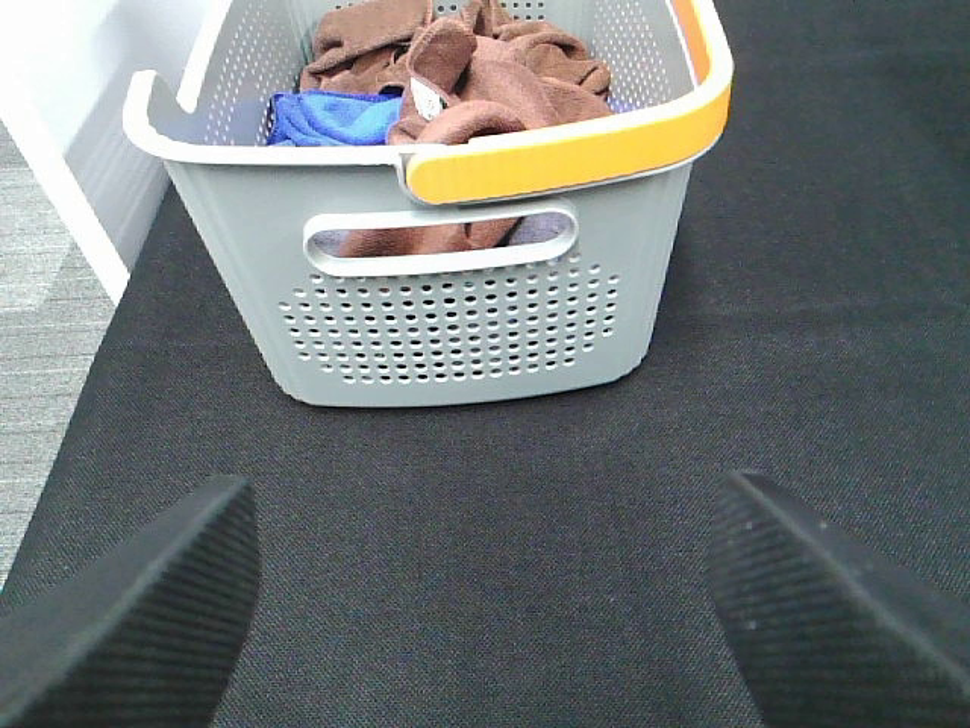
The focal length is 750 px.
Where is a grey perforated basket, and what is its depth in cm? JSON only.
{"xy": [553, 314], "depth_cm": 38.6}
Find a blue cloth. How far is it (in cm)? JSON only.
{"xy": [314, 117], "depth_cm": 50.3}
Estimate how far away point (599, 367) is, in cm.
43.0
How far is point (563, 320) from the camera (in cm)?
39.1
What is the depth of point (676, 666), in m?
0.344
